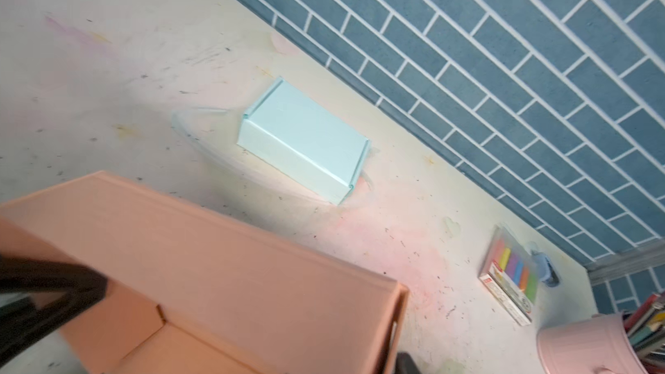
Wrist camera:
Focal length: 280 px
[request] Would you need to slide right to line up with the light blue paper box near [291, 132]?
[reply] nope
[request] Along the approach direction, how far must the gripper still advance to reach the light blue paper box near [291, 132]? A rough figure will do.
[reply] 0.29 meters in the pointing direction.
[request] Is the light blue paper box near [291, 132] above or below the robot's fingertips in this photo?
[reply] The light blue paper box near [291, 132] appears above the robot's fingertips in the photo.
